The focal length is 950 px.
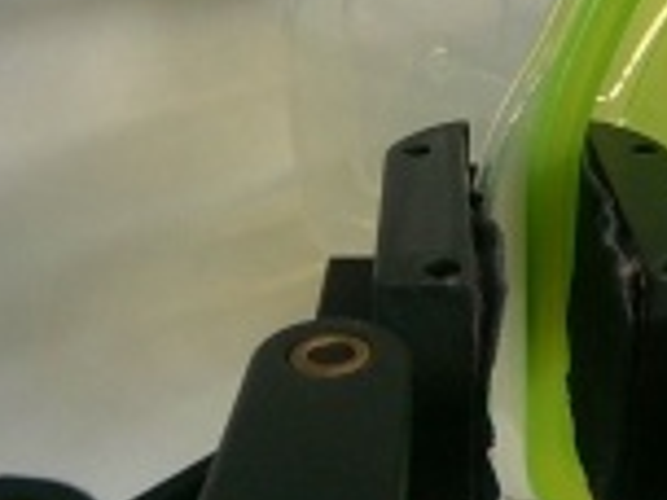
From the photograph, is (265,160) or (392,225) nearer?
(392,225)

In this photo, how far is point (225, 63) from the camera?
0.653ft

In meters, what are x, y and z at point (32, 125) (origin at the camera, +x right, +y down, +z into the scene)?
(-0.052, -0.022, 0.171)

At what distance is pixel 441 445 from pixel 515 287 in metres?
0.028

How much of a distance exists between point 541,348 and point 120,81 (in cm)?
10.9

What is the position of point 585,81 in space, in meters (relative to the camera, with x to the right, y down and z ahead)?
(0.027, -0.018, 0.097)

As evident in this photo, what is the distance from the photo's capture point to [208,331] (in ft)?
0.593

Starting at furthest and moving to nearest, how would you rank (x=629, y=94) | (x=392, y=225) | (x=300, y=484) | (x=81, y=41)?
1. (x=81, y=41)
2. (x=629, y=94)
3. (x=392, y=225)
4. (x=300, y=484)

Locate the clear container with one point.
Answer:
[445, 24]

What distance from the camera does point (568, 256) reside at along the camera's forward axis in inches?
4.06

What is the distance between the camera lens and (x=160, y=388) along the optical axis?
0.172 m

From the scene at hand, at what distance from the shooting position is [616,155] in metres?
0.096

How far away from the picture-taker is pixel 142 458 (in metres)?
0.167

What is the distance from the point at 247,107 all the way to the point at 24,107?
47mm

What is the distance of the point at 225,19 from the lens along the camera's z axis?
7.95 inches

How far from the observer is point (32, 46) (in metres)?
0.175

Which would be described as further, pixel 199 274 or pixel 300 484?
pixel 199 274
